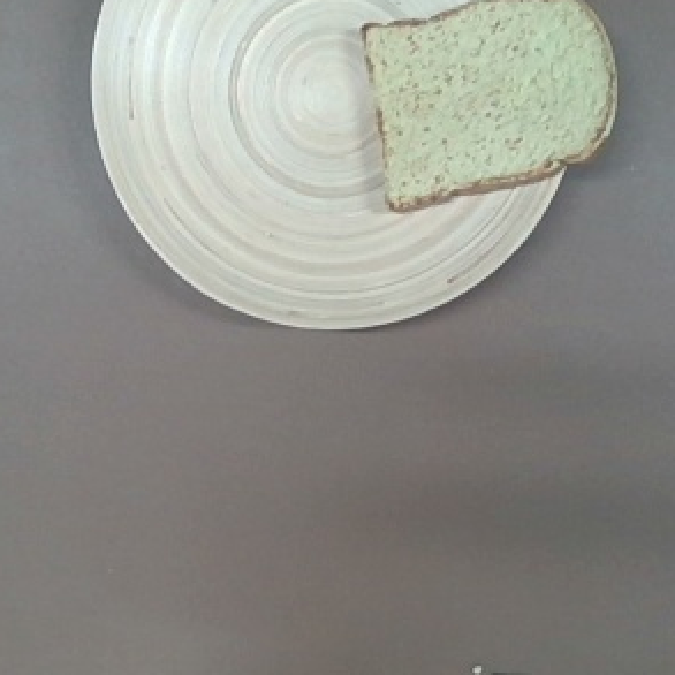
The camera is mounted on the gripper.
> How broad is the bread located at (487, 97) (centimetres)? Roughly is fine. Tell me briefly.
The estimated width of the bread located at (487, 97) is 14 centimetres.
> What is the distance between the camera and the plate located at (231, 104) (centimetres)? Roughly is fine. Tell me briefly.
Looking through the camera, the plate located at (231, 104) is about 58 centimetres away.
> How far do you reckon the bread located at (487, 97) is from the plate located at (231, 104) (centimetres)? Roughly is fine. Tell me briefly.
The distance from the bread located at (487, 97) to the plate located at (231, 104) is 16 centimetres.
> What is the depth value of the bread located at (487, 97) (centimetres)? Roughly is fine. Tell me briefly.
The bread located at (487, 97) lies at roughly 54 centimetres from the camera.
